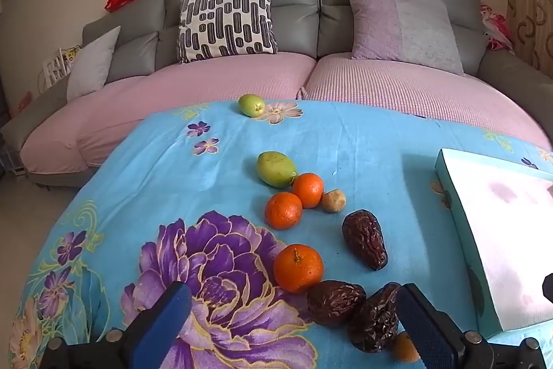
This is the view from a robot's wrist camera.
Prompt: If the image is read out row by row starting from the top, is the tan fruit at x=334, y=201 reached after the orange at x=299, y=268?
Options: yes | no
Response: no

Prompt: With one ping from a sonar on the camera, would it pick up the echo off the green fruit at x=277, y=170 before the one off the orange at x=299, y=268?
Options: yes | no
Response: no

